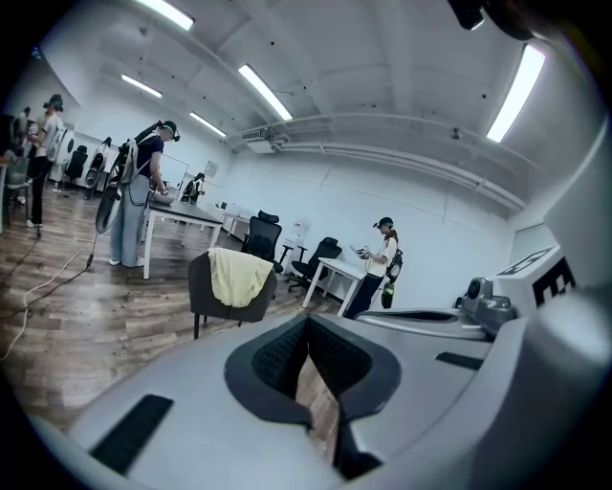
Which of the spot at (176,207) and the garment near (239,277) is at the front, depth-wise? The garment near (239,277)
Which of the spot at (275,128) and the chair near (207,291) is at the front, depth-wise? The chair near (207,291)
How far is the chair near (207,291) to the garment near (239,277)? 8.3 inches
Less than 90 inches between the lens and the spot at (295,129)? No
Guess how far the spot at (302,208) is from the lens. 122.0 inches
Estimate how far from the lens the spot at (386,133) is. 88.2 inches
